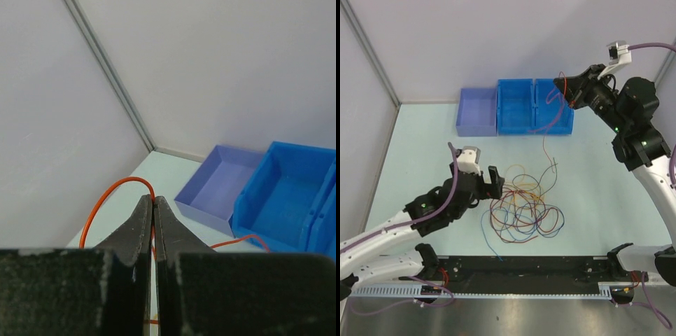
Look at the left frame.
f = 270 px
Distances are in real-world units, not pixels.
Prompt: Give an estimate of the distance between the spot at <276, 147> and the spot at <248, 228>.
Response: 8.1 in.

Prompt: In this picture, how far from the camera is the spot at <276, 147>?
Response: 26.3 in.

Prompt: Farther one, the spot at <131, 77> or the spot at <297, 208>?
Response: The spot at <131, 77>.

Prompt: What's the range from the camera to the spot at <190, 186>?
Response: 29.9 in.

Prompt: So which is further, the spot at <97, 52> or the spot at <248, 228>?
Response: The spot at <97, 52>.

